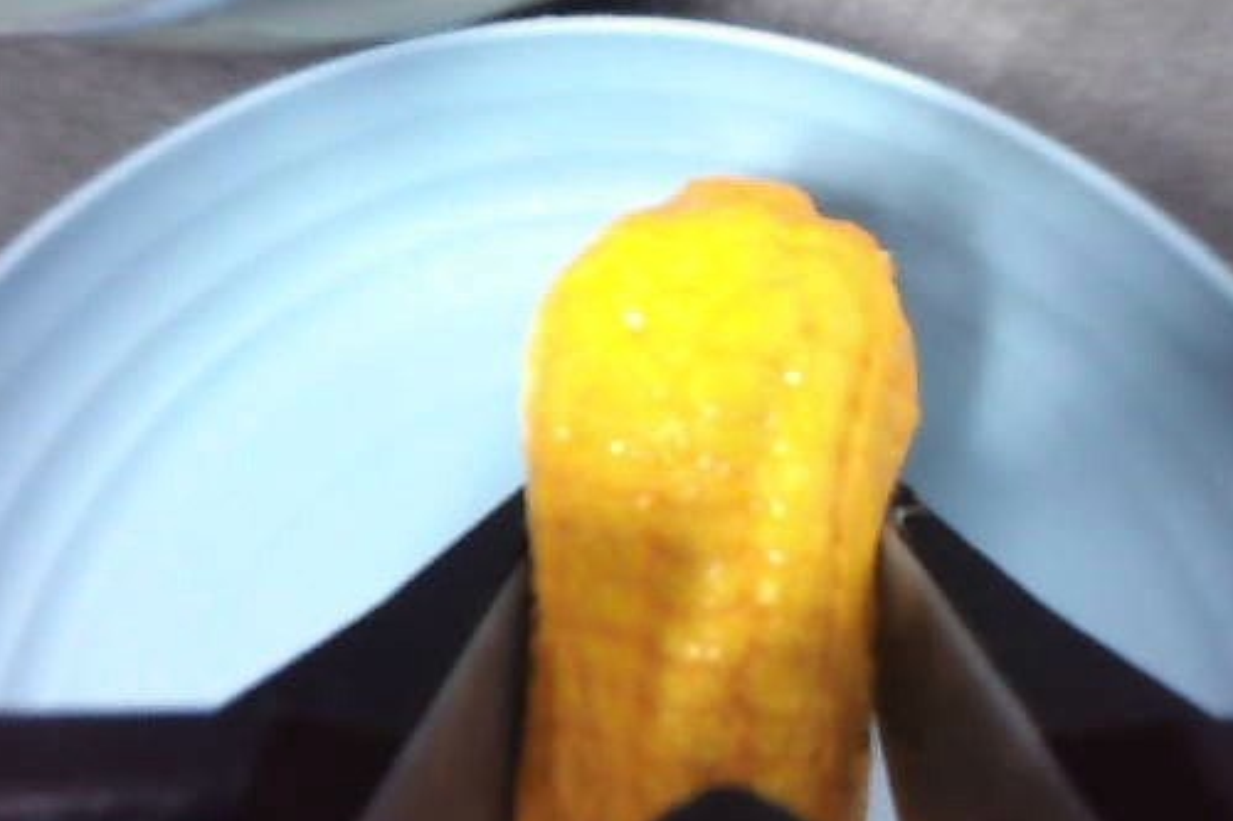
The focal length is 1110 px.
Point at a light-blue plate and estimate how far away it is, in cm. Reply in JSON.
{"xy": [223, 398], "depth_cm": 15.9}
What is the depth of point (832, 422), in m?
0.105
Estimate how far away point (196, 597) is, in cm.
15.5
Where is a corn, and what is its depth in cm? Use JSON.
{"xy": [721, 368], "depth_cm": 10.4}
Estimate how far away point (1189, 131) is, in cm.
16.1
